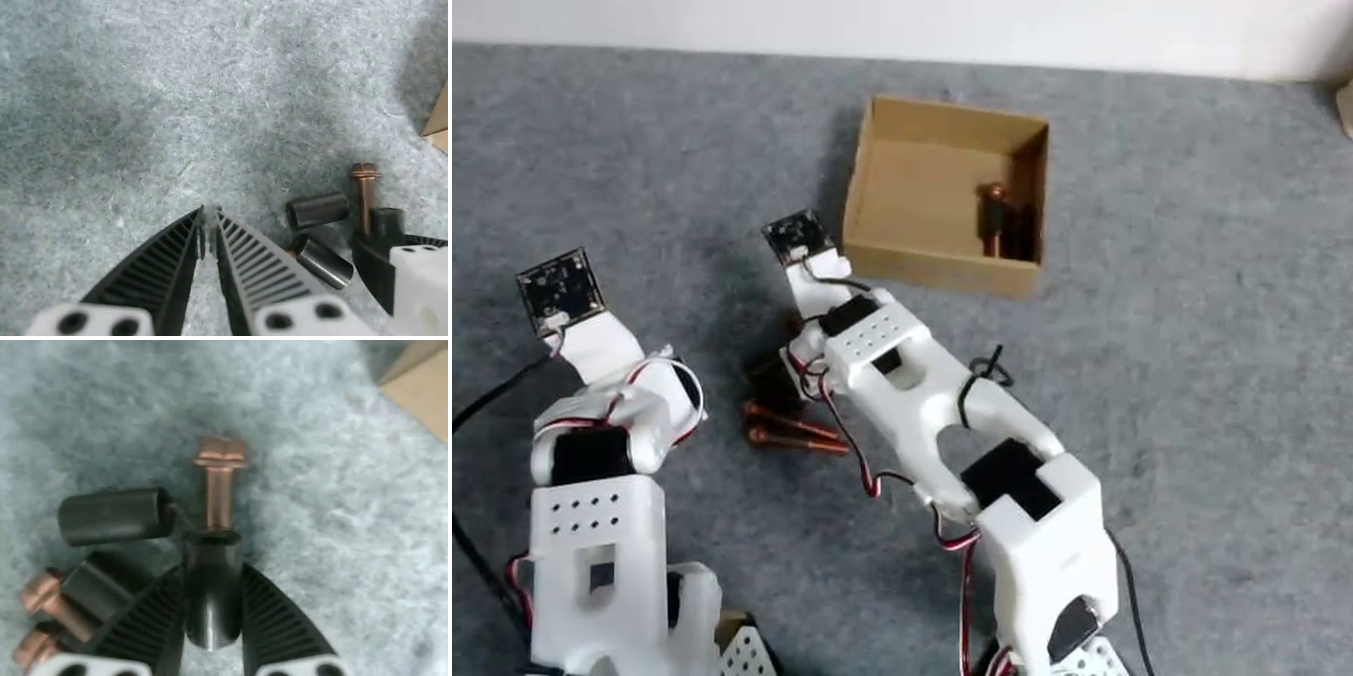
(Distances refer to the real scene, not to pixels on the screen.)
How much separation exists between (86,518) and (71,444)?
3.3 cm

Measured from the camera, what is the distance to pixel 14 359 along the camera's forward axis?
0.358 ft

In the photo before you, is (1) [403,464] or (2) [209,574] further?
(1) [403,464]

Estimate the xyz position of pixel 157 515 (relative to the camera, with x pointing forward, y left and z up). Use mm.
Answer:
(96, 23, -2)

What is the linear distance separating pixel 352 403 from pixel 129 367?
7.5cm

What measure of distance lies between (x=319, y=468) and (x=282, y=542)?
2.9 cm

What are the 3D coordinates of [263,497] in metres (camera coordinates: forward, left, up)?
(0.111, -0.011, 0.004)

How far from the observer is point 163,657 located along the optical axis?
81 mm

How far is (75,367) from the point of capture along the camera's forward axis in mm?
108

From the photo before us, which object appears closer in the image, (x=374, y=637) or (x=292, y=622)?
(x=292, y=622)

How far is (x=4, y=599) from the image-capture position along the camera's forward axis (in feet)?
0.404

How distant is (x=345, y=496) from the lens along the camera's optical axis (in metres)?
0.109

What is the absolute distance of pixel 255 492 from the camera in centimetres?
11.1

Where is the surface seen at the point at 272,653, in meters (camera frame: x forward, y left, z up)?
(0.080, -0.010, -0.036)

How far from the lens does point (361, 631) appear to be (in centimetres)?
11.5

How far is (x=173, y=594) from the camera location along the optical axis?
9.7 cm

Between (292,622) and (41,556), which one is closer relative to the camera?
(292,622)

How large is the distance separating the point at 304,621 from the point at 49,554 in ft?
0.312

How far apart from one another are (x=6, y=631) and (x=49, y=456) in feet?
0.240

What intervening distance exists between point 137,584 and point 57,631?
0.034m

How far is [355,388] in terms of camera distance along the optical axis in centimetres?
10.4
